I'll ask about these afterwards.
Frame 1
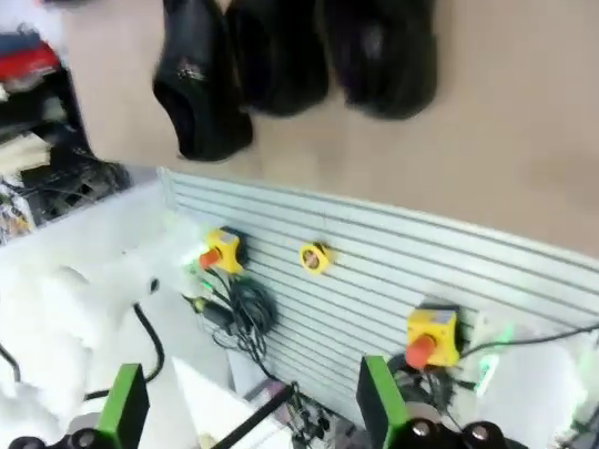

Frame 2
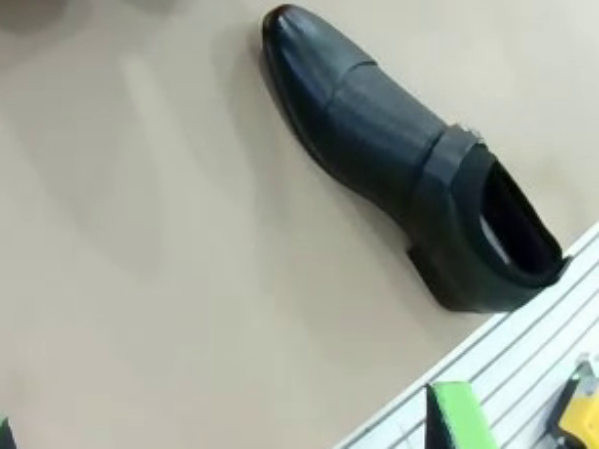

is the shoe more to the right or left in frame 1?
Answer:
left
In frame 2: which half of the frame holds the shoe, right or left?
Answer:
right
